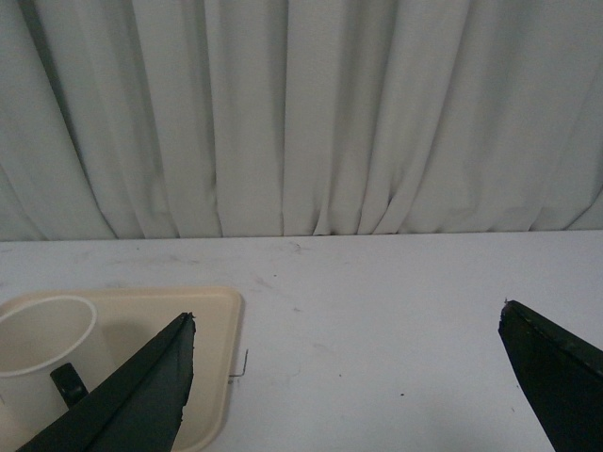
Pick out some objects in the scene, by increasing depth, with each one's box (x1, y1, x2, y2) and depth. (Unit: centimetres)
1. beige tray: [0, 287, 242, 452]; 47.0 cm
2. white curtain: [0, 0, 603, 240]; 47.6 cm

